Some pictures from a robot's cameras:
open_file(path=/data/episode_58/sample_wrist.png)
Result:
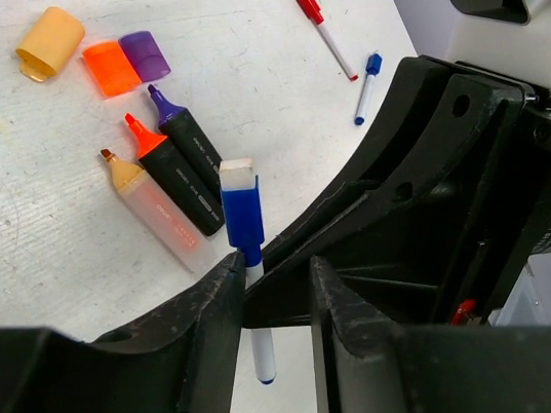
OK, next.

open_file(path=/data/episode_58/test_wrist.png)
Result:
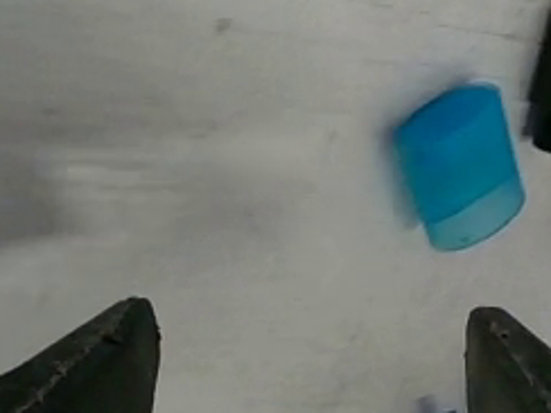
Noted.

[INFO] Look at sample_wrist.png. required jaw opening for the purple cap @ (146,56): 2.4 centimetres.
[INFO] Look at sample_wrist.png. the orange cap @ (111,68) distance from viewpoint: 26.3 centimetres.
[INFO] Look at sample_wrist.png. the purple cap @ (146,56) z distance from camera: 28.0 centimetres.
